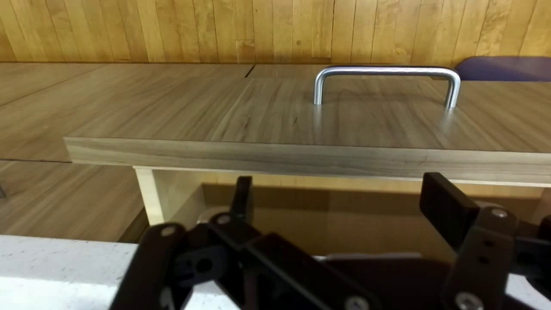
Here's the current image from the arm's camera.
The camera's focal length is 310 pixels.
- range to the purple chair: 82.8 cm
